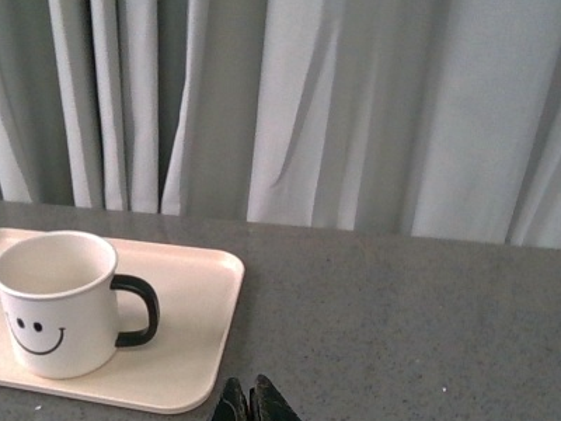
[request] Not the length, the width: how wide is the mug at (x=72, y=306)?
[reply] About 105 mm across.
